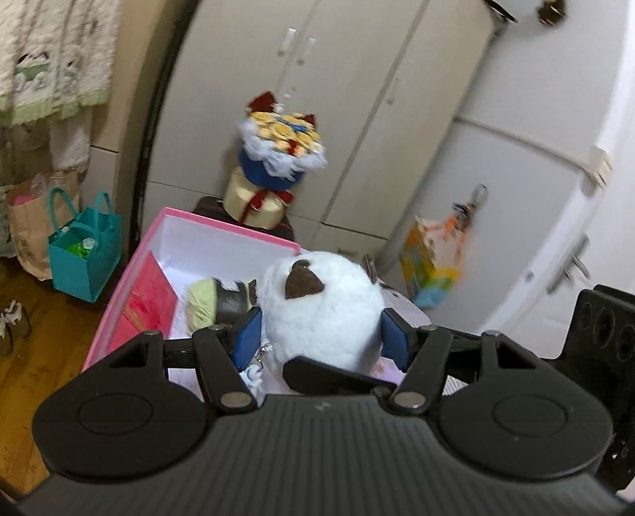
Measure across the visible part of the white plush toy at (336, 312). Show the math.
Real span ≈ 5.9 cm
Opposite edges: (263, 316), (381, 311)
Apparent span = √((381 - 263)² + (316 - 311)²) = 118 px
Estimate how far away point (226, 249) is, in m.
0.418
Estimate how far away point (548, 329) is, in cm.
84.9
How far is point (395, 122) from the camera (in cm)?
104.1
